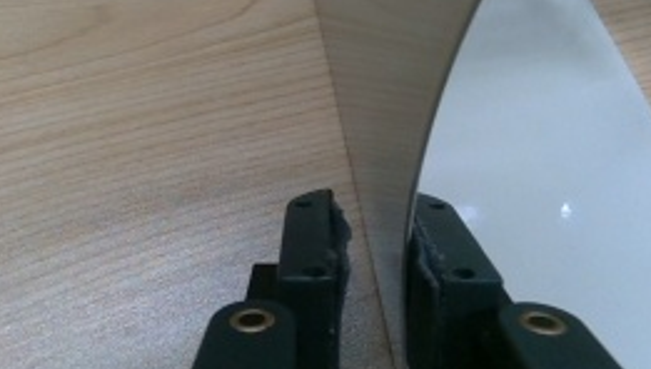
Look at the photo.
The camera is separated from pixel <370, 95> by 4 in.
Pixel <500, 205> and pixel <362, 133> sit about 2 in from each other.
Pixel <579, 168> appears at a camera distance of 5 in.
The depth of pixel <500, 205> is 5 in.
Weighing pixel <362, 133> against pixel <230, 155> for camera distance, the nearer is pixel <362, 133>.
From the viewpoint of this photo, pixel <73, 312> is 4 in away.
